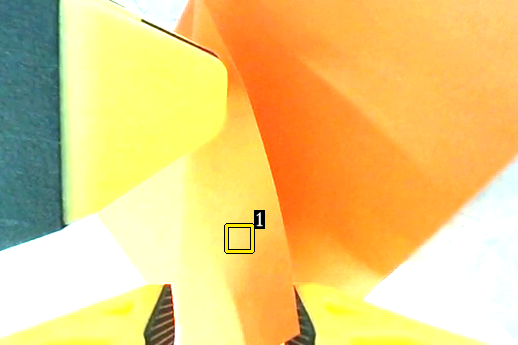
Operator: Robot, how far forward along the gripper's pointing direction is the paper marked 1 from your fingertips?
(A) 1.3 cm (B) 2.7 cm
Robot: (A)
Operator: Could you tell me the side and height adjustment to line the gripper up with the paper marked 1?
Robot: 0.2 cm to the right / 0.7 cm up
